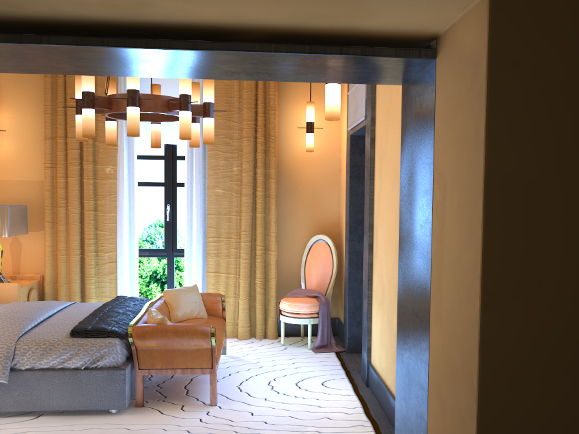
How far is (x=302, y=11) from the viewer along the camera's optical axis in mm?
2177

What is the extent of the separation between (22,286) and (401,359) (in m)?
4.43

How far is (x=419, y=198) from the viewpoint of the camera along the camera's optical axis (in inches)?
106

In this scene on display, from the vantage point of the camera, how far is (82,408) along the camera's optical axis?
4.20 m

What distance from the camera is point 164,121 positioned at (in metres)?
5.00

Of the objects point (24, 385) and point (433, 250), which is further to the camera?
point (24, 385)

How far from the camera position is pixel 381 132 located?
4617mm

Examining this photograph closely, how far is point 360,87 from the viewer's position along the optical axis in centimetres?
528

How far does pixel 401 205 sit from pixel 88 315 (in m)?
2.87

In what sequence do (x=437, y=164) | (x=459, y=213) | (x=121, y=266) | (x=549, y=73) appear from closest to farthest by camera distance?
(x=549, y=73)
(x=459, y=213)
(x=437, y=164)
(x=121, y=266)

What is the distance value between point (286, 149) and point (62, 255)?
2.61m

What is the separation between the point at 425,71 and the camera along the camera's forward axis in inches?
103

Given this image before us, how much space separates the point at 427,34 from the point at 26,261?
5468 mm

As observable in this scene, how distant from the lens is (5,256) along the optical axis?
656cm

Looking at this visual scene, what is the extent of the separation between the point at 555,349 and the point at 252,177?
15.6 ft

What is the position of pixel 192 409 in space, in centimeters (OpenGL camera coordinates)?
(-69, -138, -434)

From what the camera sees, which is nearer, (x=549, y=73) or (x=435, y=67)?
(x=549, y=73)

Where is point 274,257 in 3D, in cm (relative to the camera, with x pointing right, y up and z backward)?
(-16, -44, -651)

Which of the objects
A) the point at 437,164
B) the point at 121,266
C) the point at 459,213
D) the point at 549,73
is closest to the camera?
the point at 549,73

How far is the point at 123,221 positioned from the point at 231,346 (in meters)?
1.74

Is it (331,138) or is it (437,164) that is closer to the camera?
(437,164)

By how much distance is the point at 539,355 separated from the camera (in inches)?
77.3

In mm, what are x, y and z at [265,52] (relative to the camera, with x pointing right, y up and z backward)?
(-93, 655, -2432)
